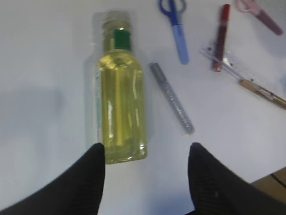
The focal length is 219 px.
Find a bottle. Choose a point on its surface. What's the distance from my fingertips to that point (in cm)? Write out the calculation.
Where the fingertips would meet: pixel (147, 158), depth ≈ 12.0 cm
Bottle: pixel (120, 103), depth ≈ 27.5 cm
Ahead = object depth − fingertip depth = 27.5 − 12.0 = 15.5 cm
Right of the fingertips ≈ -3.1 cm
Down from the fingertips ≈ -2.7 cm
Total distance = √(ahead² + right² + down²) = √(15.5² + (-3.1)² + (-2.7)²) = 16.0 cm
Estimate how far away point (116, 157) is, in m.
0.266
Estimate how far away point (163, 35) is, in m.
0.369
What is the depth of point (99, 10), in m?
0.342
